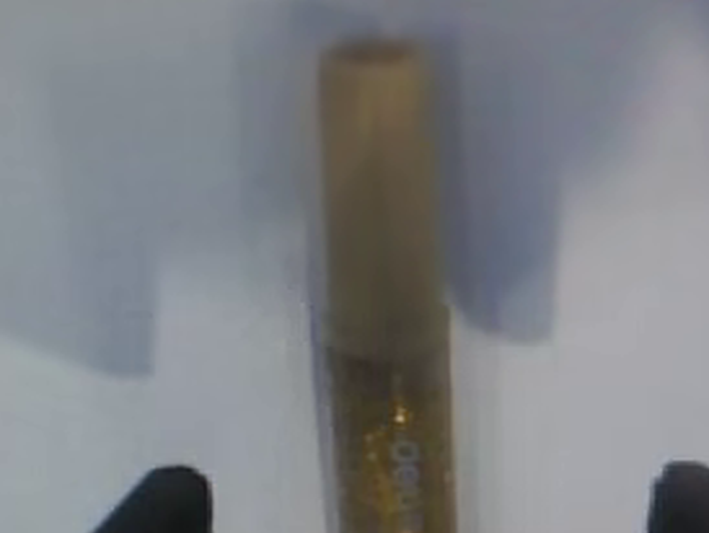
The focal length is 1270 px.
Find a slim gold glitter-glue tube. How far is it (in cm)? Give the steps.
Location: (384, 311)
Edges: (336, 464), (452, 458)
Size in the image = sqrt((452 - 336)^2 + (464 - 458)^2) = 116 px
Real size ≈ 1.4 cm
Distance from the camera = focal length * real size / size in the image = 1270 * 1.4 / 116 = 15.3 cm
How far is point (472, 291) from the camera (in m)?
0.147
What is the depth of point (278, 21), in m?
0.133
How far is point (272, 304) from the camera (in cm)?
14.5
